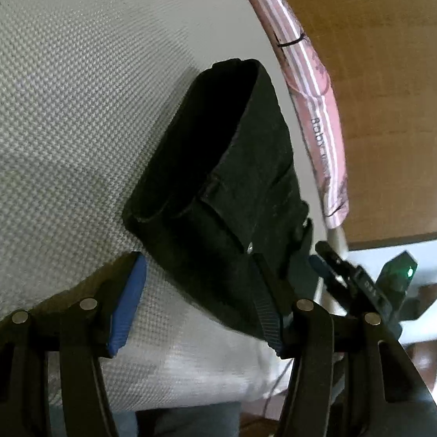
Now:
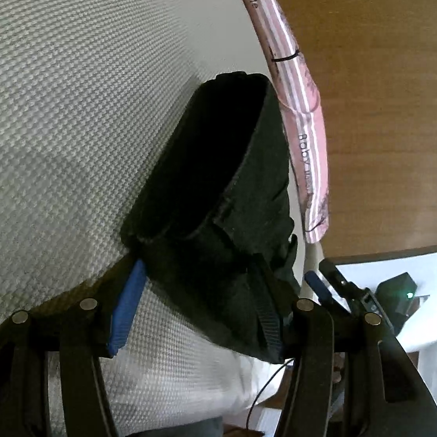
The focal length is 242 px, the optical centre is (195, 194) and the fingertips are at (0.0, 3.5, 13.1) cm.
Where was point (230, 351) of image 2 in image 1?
[242, 334]
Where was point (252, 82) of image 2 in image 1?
[246, 67]
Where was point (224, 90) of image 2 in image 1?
[220, 77]
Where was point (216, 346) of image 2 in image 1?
[227, 331]
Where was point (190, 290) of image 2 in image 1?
[192, 270]
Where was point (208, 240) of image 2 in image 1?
[200, 220]
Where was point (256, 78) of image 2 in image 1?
[249, 63]
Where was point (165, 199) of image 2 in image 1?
[163, 185]
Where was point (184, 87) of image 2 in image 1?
[181, 79]
